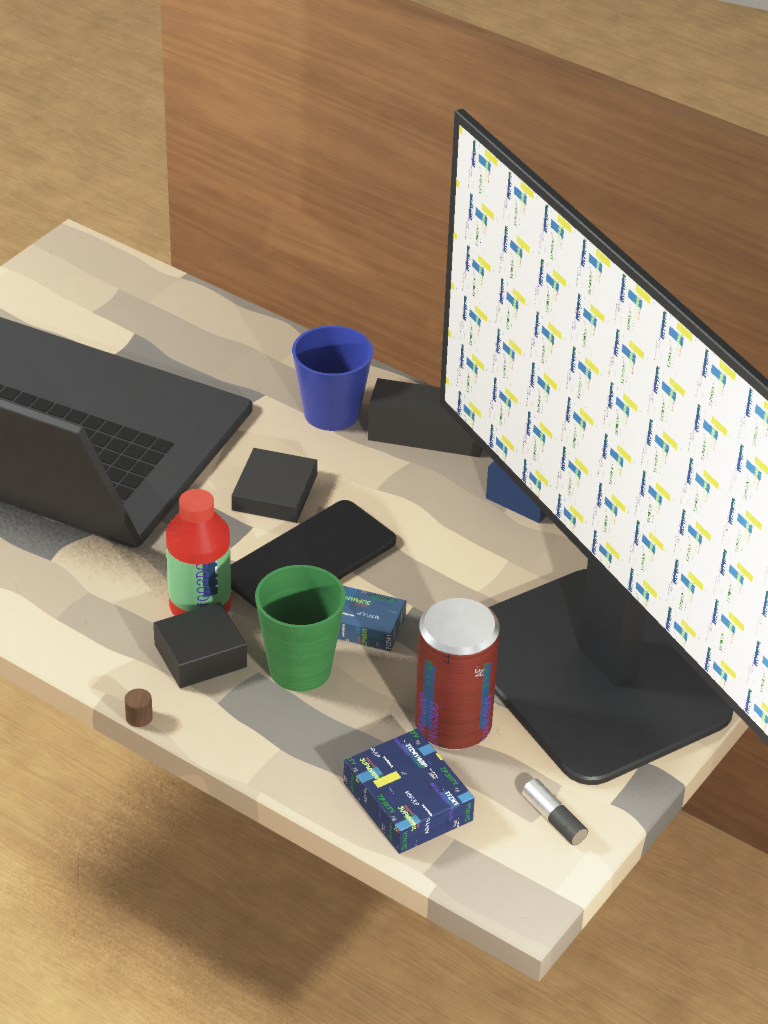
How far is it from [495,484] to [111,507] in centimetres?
36.5

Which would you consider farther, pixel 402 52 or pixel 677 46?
pixel 677 46

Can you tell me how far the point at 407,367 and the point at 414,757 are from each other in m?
0.784

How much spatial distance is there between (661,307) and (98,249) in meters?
0.927

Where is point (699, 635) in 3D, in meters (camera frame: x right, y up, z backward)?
(0.249, -0.098, -1.926)

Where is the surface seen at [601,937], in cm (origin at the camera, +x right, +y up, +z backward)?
(24.1, -47.2, -270.1)

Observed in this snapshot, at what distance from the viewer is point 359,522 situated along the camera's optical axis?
225.4 centimetres

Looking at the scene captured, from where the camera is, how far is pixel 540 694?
6.867ft

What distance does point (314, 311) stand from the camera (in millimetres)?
2744

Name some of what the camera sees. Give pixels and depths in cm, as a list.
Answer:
- box (408,790): 198.1 cm
- cylinder (138,707): 205.0 cm

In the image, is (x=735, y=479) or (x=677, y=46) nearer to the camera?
(x=735, y=479)

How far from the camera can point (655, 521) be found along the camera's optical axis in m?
1.926

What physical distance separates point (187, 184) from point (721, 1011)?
1089 mm

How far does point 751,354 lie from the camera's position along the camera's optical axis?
2395 millimetres

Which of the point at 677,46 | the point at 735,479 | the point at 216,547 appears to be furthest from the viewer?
the point at 677,46

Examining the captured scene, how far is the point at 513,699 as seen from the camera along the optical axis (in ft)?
6.850

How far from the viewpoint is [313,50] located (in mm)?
2521

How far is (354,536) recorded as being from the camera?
7.347 ft
